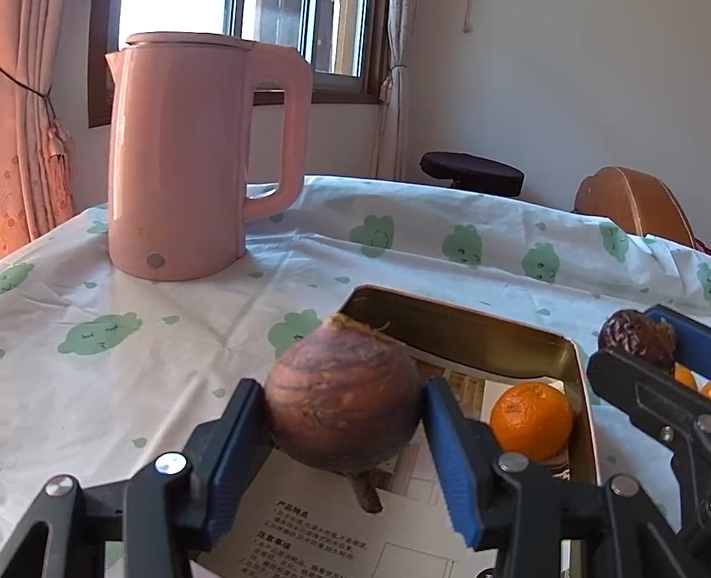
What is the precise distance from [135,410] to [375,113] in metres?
2.316

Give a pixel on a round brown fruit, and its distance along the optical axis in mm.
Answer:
(344, 401), 100 mm

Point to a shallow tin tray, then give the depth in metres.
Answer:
[482,324], 0.238 metres

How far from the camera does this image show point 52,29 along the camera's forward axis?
48.7cm

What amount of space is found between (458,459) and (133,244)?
31.9cm

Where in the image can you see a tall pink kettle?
(200, 164)

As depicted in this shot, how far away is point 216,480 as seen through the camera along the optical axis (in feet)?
0.238

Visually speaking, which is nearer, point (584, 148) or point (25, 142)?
point (25, 142)

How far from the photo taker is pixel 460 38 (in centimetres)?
208.8

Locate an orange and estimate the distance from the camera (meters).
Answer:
[531,420], 0.176 meters

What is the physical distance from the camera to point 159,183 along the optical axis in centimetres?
28.7

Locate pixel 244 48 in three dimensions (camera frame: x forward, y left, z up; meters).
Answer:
(0.273, 0.091, 0.200)

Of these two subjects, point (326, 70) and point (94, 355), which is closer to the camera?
point (94, 355)

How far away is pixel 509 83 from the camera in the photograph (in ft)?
6.872

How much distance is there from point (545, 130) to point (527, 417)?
2480 mm

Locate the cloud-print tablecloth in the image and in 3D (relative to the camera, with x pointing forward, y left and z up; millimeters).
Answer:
[33,363], at (196, 217, -51)

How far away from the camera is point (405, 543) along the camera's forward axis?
0.475 feet

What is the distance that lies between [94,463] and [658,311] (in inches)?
10.39

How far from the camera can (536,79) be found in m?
2.008

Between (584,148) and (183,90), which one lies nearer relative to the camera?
(183,90)

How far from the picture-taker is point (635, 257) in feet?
1.291

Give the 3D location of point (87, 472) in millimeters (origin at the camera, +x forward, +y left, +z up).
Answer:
(146, 133, -92)
